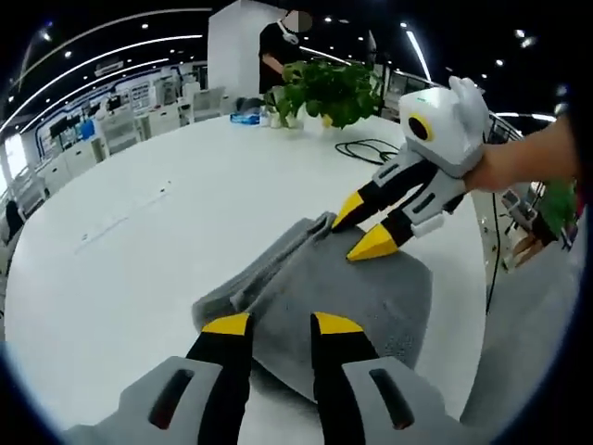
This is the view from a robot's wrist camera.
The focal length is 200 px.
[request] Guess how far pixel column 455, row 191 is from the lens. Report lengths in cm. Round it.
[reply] 13 cm from the camera.
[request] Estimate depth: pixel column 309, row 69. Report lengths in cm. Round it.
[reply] Roughly 48 cm.
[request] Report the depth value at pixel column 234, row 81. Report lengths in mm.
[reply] Roughly 2402 mm from the viewpoint.
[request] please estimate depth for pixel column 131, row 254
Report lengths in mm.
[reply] Around 216 mm.
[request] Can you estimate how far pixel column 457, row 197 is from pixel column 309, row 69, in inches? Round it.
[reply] About 23 in.
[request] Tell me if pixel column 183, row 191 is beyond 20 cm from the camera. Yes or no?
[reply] Yes
